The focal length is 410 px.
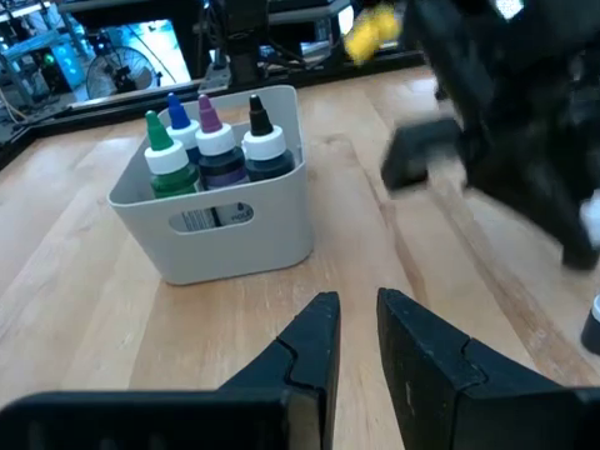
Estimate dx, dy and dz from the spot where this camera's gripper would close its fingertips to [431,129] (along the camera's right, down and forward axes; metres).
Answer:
(0.056, -0.071, 0.105)

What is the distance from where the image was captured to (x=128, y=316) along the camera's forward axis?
0.299 metres

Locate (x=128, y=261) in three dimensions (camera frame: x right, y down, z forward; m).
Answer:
(-0.148, 0.032, 0.356)

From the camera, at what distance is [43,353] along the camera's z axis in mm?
286

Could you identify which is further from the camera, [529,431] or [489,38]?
[489,38]

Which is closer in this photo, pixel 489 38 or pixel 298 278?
pixel 489 38

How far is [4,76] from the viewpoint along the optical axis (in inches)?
145.25

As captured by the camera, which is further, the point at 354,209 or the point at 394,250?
the point at 354,209

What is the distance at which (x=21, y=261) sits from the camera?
387 millimetres

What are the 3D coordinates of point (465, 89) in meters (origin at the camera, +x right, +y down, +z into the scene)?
(0.089, -0.073, 0.215)

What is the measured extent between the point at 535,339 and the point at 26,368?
1.060 feet

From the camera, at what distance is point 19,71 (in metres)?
3.659

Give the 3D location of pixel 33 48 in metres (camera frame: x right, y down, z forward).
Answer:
(-2.348, -1.558, 3.654)

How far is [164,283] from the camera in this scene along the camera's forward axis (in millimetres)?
322

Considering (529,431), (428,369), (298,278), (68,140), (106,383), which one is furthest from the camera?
(68,140)

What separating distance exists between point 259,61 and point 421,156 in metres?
0.525

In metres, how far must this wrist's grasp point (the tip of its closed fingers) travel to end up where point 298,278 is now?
0.192

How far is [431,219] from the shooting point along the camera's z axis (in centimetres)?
32.6

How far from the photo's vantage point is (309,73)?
655 millimetres

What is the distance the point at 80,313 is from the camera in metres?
0.312

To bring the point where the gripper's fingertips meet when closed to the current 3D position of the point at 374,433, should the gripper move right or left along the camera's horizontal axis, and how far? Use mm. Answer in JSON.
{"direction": "right", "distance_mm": 22}

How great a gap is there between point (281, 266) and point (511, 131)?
0.582ft

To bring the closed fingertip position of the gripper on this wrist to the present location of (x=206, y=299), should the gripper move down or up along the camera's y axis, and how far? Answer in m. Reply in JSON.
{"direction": "down", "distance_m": 0.034}

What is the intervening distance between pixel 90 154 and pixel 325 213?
396 millimetres

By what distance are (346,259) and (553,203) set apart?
0.469 feet

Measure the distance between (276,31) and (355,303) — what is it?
752mm

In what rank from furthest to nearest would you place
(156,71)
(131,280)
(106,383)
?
(156,71), (131,280), (106,383)
